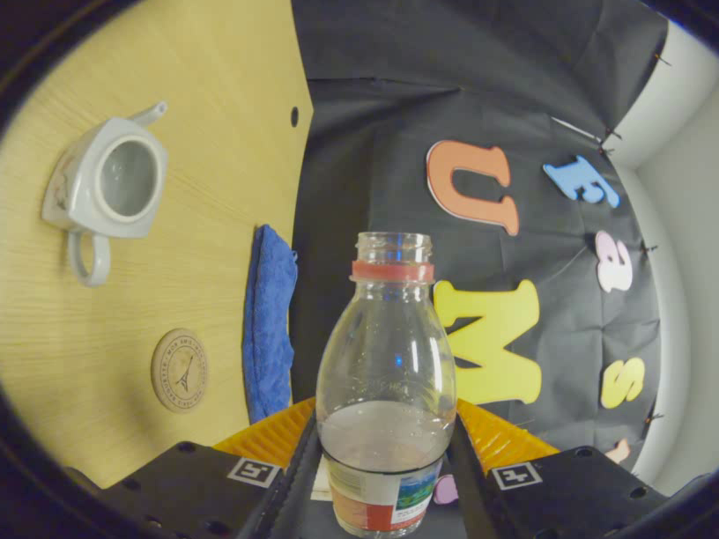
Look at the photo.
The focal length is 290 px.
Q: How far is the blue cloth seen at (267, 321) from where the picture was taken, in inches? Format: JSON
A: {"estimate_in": 18.0}
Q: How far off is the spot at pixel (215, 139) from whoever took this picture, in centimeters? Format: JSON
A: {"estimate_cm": 33.0}
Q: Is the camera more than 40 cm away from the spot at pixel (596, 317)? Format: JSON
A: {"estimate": true}
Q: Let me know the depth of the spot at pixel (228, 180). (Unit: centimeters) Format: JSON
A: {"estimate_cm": 39.6}
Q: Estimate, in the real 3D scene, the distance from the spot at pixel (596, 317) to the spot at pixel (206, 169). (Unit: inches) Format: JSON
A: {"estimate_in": 41.8}
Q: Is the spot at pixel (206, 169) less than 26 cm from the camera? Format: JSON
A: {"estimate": false}
